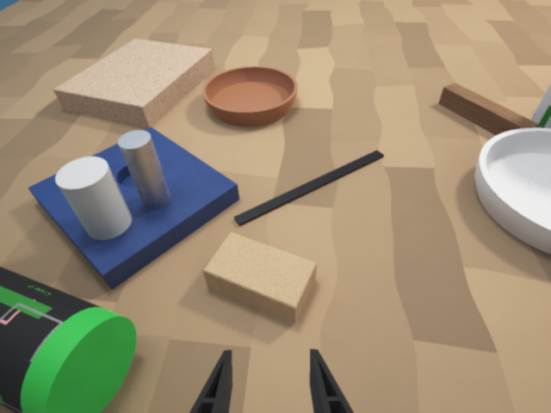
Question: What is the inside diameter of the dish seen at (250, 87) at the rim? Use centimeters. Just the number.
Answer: 10.0

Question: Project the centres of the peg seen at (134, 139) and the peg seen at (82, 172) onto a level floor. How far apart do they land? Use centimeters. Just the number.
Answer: 3.9

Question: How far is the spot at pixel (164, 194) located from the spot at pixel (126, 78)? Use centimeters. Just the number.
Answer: 21.7

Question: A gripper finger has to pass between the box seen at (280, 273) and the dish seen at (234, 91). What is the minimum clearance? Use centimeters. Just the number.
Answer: 15.8

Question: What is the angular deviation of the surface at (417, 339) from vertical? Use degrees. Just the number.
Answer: 90

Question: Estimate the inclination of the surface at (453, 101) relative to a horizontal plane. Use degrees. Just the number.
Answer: 90

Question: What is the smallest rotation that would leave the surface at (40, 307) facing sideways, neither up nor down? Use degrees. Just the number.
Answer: 67

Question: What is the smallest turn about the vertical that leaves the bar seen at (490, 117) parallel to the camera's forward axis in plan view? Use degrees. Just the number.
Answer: 28

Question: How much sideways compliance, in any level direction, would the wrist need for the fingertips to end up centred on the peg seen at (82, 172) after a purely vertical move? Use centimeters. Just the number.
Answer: 18.4

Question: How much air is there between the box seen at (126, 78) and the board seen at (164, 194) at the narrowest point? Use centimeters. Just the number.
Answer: 2.7

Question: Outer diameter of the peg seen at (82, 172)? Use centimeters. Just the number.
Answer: 3.3

